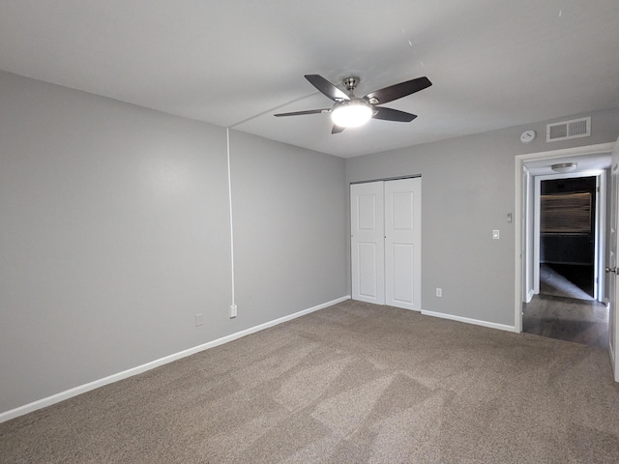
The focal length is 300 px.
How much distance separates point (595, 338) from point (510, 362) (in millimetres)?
1375

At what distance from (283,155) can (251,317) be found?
6.94 ft

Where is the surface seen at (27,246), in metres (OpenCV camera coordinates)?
(-2.03, 0.11, 2.17)

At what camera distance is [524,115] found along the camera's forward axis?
10.1 ft

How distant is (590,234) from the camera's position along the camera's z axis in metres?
7.21

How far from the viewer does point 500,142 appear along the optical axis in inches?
139

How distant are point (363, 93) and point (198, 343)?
2903 millimetres

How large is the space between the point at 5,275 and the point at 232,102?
2113mm

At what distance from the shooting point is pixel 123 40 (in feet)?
5.74

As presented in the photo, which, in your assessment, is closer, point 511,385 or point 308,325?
point 511,385

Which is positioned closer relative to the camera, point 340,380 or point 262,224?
point 340,380

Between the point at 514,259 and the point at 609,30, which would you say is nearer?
the point at 609,30

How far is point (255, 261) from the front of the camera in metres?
3.68

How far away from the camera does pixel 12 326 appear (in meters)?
2.11

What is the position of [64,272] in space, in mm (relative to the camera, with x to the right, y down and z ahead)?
(-1893, 310, 2324)

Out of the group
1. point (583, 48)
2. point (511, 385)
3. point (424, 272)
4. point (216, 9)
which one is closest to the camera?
point (216, 9)

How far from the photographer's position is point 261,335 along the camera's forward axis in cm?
354

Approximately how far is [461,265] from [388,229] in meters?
1.15

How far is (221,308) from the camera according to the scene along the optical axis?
3340mm

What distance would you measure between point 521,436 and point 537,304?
370 centimetres

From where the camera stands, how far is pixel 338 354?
3.02m

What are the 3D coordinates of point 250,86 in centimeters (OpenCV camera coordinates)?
(-47, -114, 236)

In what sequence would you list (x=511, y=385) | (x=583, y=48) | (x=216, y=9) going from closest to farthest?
(x=216, y=9) < (x=583, y=48) < (x=511, y=385)
